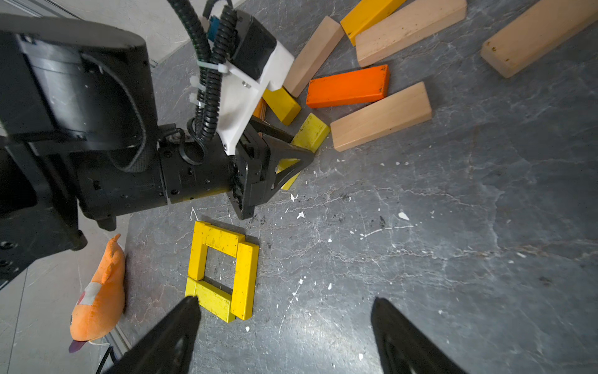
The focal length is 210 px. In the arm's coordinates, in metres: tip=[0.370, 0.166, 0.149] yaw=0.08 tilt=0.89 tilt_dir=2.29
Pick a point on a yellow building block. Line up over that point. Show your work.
Yellow building block: pixel (279, 99)
Where the gripper would land: (373, 269)
Offset right in the picture ≈ -0.101 m
Offset up in the picture ≈ 0.199 m
Picture right, in the arm's axes = (cos(yaw), sin(yaw)) = (cos(0.08), sin(0.08)) = (0.997, 0.080)
Picture up, in the arm's axes = (-sin(yaw), cos(yaw)) = (-0.080, 0.997)
Move = offset right × picture right + offset up × picture up = -0.101 × (0.997, 0.080) + 0.199 × (-0.080, 0.997) = (-0.117, 0.190) m
Target = tip + move = (0.370, 0.166) + (-0.117, 0.190) = (0.253, 0.356) m
Length of the move = √((-0.117)² + 0.190²) = 0.223 m
Lined up before the move (within 0.02 m)? 0.223 ≥ 0.02, so no
